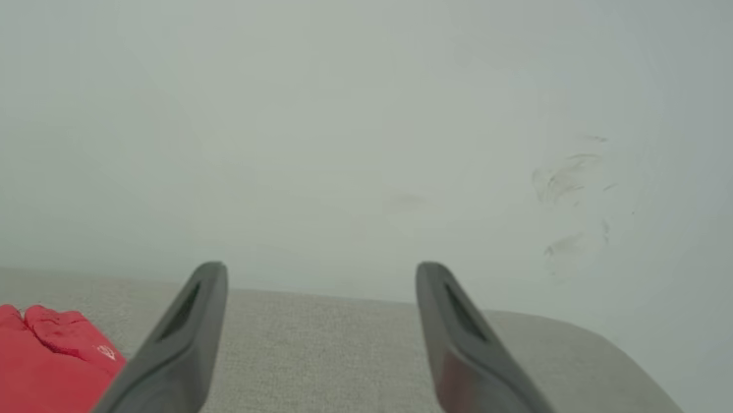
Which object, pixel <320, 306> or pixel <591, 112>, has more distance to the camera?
pixel <591, 112>
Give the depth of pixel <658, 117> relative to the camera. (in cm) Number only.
62.5
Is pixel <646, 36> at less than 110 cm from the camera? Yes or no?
Yes
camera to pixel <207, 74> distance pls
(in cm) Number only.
57.8
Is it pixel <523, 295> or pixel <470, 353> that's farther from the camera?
pixel <523, 295>
